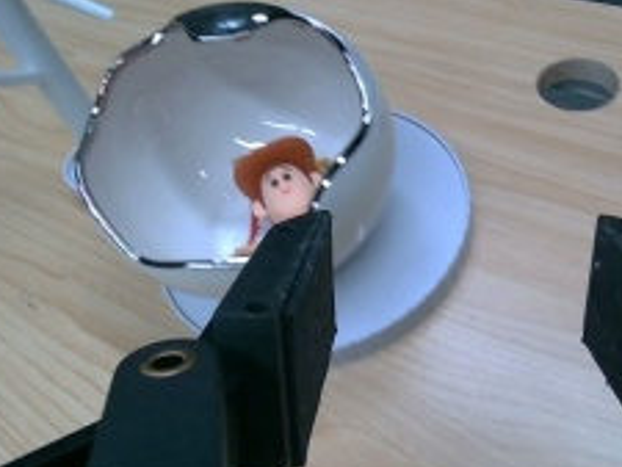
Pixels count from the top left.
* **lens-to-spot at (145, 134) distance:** 31 centimetres
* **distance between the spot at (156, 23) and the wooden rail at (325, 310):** can't see any wooden rail
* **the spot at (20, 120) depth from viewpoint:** 47 centimetres
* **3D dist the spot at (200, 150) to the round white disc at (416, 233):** 12 centimetres
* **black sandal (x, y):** no black sandal visible
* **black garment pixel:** not found
